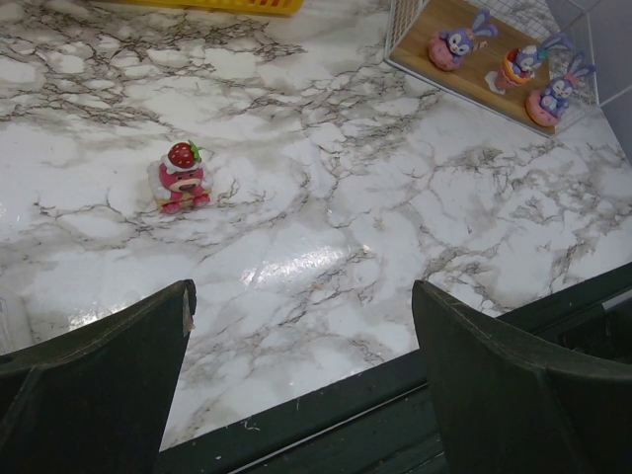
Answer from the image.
| deeper of the pink strawberry-topped bear figurine at column 181, row 182 and the small pink toy at column 448, row 46 | The small pink toy. |
| gripper opening for the pink strawberry-topped bear figurine at column 181, row 182 | 5 centimetres. |
| measured distance the small pink toy at column 448, row 46 to the pink strawberry-topped bear figurine at column 181, row 182 | 41 centimetres. |
